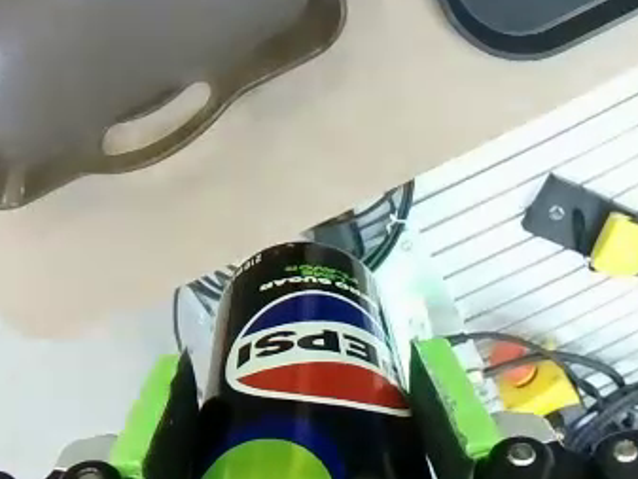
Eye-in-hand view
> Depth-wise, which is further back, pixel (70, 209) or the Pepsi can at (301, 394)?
Pixel (70, 209) is further.
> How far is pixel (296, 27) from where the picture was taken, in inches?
The camera is 15.7 inches from pixel (296, 27).
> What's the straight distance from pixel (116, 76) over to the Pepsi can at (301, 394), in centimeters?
I get 34.2 centimeters.
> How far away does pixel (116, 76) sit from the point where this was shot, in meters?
The depth is 0.414 meters.
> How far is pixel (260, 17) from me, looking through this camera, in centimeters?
About 39.7 centimeters from the camera.
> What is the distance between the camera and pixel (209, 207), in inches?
About 18.3 inches from the camera.
